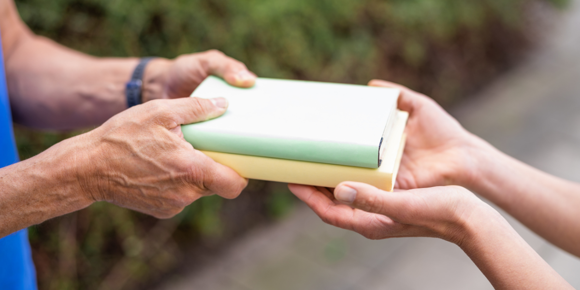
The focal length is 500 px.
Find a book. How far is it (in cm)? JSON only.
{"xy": [298, 121], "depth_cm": 47.2}
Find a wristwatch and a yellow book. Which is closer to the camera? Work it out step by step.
Wristwatch: at (136, 83), depth ~ 58.7 cm
Yellow book: at (322, 170), depth ~ 46.2 cm
Depths: 46.2 < 58.7
Answer: yellow book
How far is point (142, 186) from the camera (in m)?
0.472
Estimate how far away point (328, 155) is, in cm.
44.8
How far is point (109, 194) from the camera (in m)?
0.474
